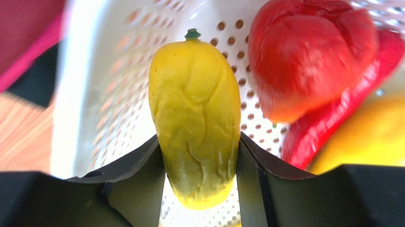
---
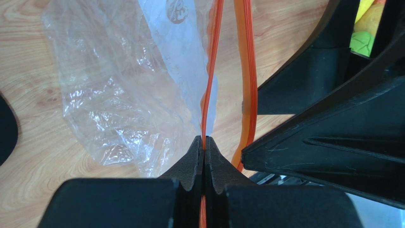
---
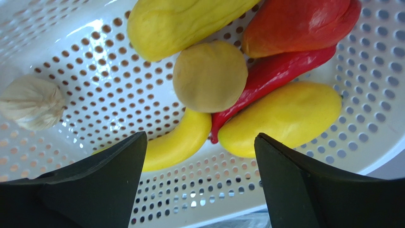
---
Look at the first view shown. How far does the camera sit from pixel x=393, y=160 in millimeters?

123

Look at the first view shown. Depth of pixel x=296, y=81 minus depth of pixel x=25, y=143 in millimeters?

-116

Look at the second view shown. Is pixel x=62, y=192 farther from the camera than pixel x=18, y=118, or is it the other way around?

pixel x=18, y=118

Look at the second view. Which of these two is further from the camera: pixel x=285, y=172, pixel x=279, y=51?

pixel x=279, y=51

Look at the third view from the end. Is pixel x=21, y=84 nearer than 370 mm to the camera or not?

Yes.

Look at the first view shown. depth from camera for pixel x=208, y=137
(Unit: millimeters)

98

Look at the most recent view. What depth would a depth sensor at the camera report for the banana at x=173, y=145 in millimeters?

216

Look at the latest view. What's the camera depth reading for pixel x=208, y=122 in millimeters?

207

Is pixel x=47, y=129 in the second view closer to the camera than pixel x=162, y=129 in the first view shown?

No.

